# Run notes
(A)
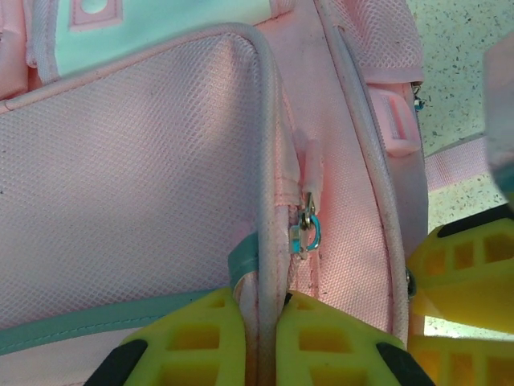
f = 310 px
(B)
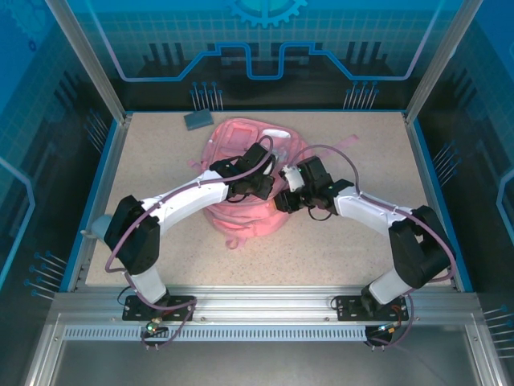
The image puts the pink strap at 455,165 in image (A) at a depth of 230 mm.
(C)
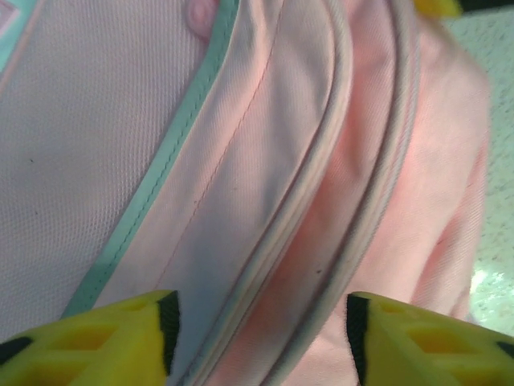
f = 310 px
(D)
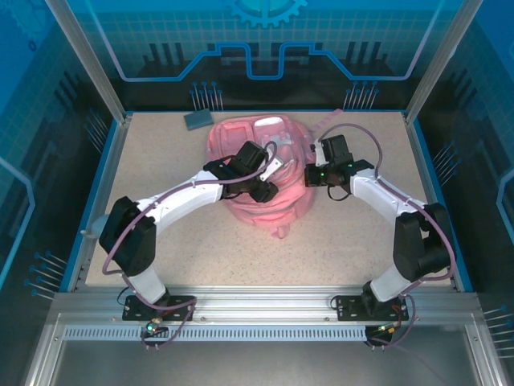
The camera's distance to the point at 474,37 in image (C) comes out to 242 mm.
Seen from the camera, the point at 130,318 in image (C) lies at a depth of 72 mm.
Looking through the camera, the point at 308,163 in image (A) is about 115 mm away.
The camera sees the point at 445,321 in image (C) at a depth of 70 mm.
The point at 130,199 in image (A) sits 119 mm from the camera.
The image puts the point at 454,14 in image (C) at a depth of 107 mm.
